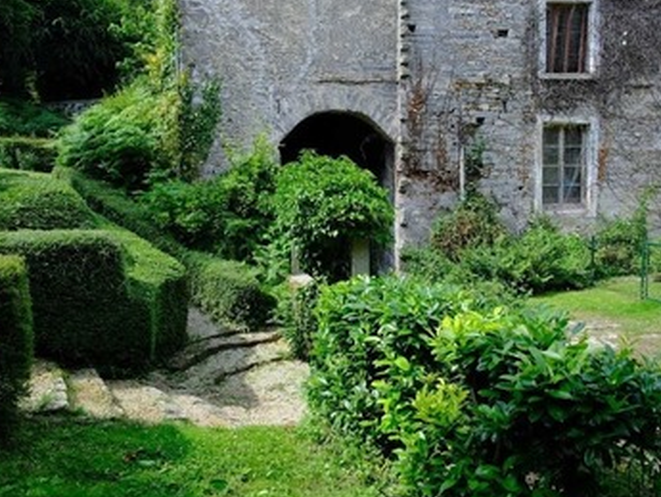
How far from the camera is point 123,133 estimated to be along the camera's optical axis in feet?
44.0

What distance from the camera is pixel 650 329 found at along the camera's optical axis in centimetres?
929

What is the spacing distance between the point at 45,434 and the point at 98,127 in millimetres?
9432

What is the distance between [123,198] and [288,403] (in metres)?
6.73

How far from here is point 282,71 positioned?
44.7 ft

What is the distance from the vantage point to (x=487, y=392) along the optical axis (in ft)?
13.5

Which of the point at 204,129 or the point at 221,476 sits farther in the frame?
the point at 204,129

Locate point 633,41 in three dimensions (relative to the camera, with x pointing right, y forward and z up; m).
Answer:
(6.22, 14.53, 4.25)

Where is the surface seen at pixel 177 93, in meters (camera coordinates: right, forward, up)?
(-2.87, 13.37, 2.91)

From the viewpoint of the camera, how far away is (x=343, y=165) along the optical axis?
39.0ft

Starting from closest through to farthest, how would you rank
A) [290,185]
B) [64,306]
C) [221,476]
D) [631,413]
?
[631,413] → [221,476] → [64,306] → [290,185]

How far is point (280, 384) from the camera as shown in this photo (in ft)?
26.6

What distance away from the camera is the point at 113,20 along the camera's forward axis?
22.1m

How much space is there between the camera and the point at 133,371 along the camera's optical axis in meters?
7.58

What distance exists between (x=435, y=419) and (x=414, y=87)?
10397mm

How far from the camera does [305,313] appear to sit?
9104 mm

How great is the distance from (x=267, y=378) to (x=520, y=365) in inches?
189

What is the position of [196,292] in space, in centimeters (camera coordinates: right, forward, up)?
(-206, 1104, -67)

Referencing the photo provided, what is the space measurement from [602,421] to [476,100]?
11138 mm

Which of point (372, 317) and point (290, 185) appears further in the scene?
point (290, 185)

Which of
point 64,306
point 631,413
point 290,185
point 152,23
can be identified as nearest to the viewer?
point 631,413

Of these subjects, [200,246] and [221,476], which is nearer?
[221,476]

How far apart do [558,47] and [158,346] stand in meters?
10.5
